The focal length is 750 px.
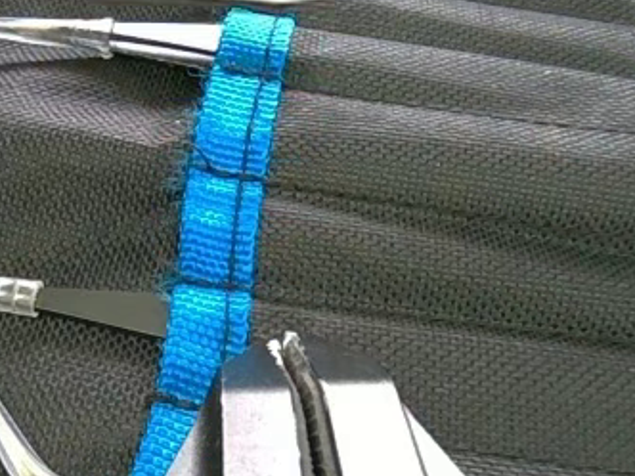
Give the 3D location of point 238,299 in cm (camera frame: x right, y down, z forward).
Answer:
(-1.1, 0.8, 10.0)

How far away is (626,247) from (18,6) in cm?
10.7

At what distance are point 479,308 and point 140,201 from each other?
0.050 metres

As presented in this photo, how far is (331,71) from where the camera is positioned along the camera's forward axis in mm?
122

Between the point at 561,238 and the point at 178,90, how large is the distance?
0.062m

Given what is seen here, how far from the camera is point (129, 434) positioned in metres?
0.090

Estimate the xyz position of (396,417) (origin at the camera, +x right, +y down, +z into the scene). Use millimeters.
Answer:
(7, 17, 72)

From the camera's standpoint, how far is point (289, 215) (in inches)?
4.18

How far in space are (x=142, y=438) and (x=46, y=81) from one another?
0.060 m

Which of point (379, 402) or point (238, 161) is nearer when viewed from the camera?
point (379, 402)

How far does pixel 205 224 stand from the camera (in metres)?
0.104

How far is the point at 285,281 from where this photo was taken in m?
0.102

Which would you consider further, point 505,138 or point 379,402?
point 505,138

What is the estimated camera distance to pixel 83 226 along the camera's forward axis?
105mm

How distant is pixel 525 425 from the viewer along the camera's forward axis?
0.104m

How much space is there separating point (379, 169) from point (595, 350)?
39 mm

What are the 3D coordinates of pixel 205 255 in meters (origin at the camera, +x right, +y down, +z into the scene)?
(-0.016, 0.002, 0.102)

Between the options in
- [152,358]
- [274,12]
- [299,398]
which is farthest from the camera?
[274,12]

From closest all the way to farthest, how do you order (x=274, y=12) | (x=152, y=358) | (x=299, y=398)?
1. (x=299, y=398)
2. (x=152, y=358)
3. (x=274, y=12)

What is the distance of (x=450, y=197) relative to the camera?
110 mm

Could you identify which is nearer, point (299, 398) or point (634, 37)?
point (299, 398)

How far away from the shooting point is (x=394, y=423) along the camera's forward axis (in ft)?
0.233

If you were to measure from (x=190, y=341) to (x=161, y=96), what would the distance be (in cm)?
4.3
